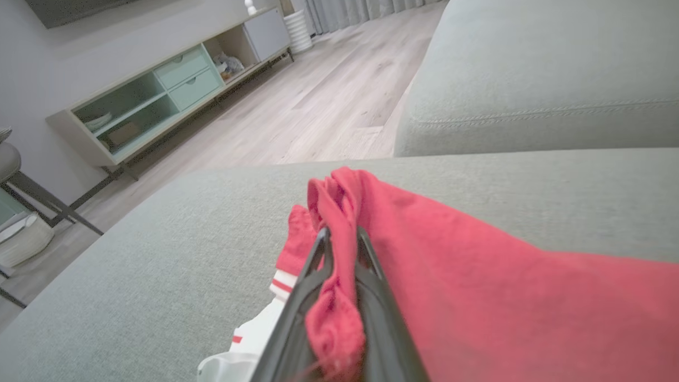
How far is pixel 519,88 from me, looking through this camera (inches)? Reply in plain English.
The z-distance from the camera to pixel 519,88 is 15.3 inches.
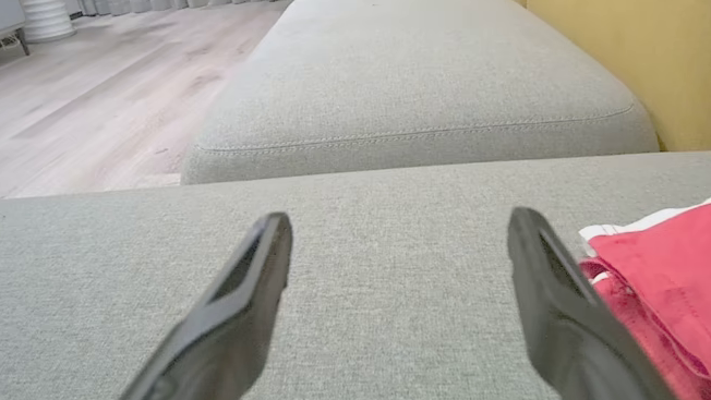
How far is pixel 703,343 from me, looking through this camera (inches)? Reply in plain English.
The z-distance from the camera to pixel 703,343 is 7.4 inches.
